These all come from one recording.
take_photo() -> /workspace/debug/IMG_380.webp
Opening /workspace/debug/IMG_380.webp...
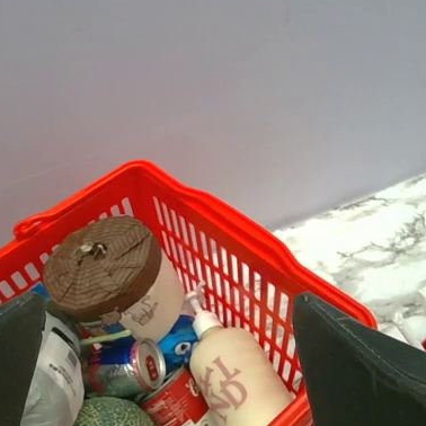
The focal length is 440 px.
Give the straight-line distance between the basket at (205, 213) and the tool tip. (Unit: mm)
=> 282 mm
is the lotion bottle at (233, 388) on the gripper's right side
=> yes
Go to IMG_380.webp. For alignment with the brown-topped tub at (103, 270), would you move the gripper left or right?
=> left
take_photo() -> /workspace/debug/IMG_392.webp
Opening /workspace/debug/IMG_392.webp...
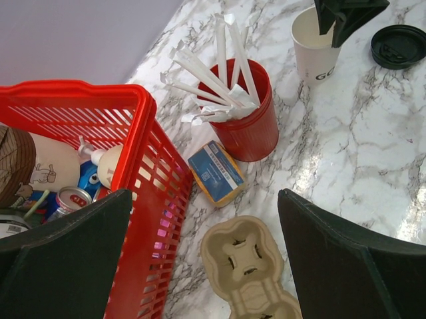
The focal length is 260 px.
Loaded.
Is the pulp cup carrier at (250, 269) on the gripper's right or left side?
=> right
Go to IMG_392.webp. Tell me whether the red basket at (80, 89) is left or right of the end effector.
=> left
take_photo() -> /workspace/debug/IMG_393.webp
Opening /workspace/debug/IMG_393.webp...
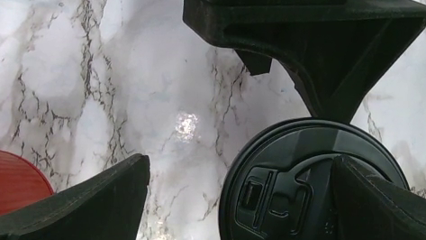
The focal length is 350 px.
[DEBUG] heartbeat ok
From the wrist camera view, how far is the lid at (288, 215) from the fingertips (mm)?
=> 30 mm
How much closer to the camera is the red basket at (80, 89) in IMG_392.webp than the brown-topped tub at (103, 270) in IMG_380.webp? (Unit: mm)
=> 88 mm
